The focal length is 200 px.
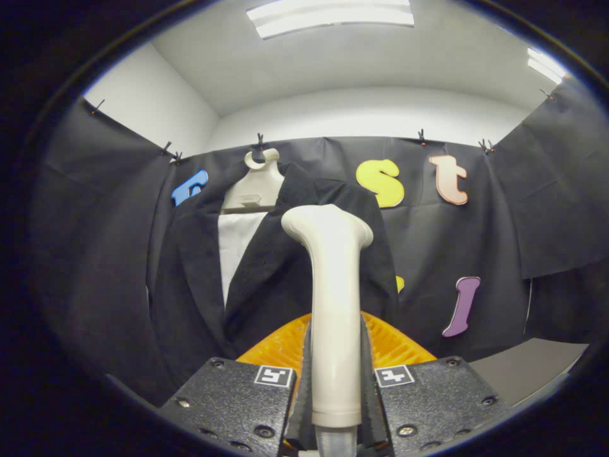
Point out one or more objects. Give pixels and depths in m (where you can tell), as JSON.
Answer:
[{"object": "grey tabletop", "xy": [530, 365]}, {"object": "dark suit jacket", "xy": [194, 279], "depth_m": 0.247}, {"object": "cream hanger", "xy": [256, 184]}, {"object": "cream garment steamer", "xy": [333, 304]}]

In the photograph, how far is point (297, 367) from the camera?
0.071 metres

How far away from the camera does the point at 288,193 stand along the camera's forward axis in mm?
299

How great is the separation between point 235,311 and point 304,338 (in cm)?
16.5

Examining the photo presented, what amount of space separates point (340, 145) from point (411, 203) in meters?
0.445

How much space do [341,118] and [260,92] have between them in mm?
1012

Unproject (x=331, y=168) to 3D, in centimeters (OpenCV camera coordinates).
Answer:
(10.7, -29.2, 82.9)

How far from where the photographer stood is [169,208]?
878 mm

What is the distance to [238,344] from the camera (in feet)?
0.699

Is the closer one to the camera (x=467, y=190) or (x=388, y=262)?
(x=388, y=262)

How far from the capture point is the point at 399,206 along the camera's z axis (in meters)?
0.717

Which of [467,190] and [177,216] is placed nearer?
[177,216]

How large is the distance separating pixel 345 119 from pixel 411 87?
2.762 ft

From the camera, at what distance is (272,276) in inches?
9.58

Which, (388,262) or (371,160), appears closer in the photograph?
(388,262)

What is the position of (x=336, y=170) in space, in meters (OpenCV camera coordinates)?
(0.128, -0.281, 0.822)

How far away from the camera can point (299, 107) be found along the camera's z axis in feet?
5.085

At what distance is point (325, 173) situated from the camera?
827 millimetres
